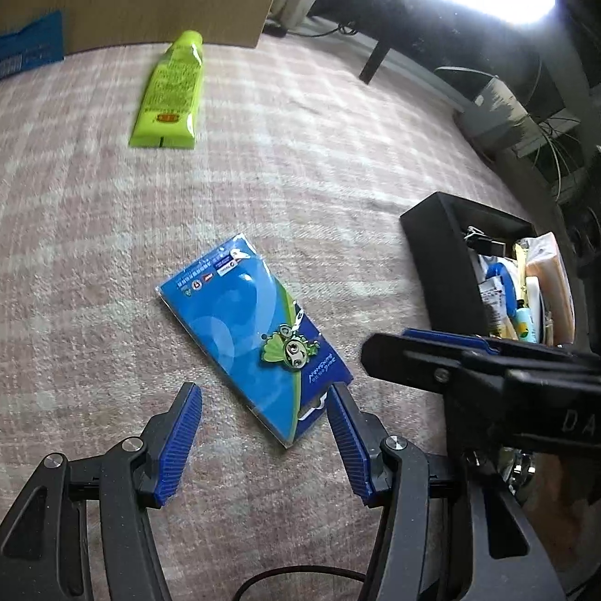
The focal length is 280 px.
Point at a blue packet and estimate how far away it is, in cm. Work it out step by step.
Pixel: (229, 301)
Opposite edges: (197, 260), (321, 416)
Size in pixels = sqrt((321 - 197)**2 + (416 - 260)**2) = 199 px
True size ~ 9.4 cm
Distance = focal length * true size / size in pixels = 280 * 9.4 / 199 = 13.2 cm
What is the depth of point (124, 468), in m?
0.06
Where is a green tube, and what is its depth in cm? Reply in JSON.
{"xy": [167, 113], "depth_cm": 12.9}
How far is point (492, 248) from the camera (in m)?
0.17
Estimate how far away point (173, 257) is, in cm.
12.2
